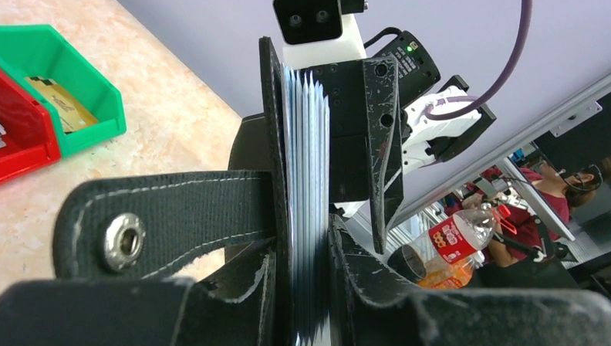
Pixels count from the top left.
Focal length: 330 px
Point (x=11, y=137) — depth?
17.0 inches
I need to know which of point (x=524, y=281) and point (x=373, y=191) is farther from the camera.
Point (x=524, y=281)
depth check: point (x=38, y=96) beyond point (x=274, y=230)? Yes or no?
Yes
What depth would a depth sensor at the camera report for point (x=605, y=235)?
157.0 inches
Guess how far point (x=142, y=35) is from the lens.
31.2 inches
